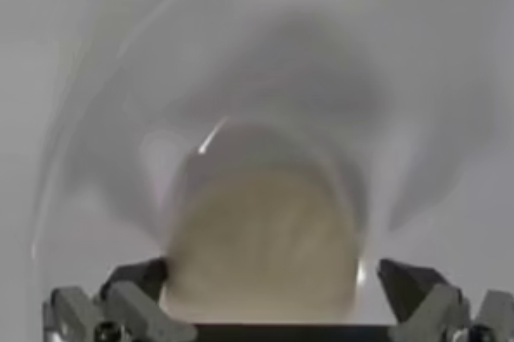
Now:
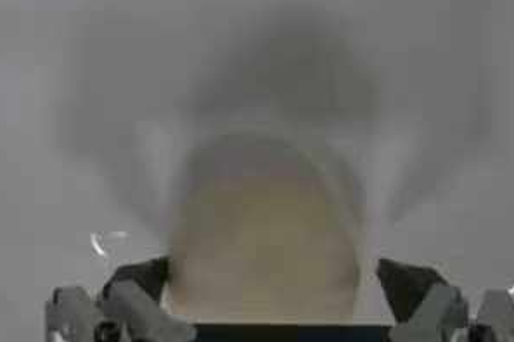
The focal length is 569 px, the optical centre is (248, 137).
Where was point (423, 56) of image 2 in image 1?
out of view
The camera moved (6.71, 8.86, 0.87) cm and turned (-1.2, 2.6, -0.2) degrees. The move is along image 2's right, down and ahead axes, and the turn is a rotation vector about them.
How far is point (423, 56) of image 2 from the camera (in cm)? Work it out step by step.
In image 1: out of view, so can't triangulate
Depth by eye ≈ 25.1 cm
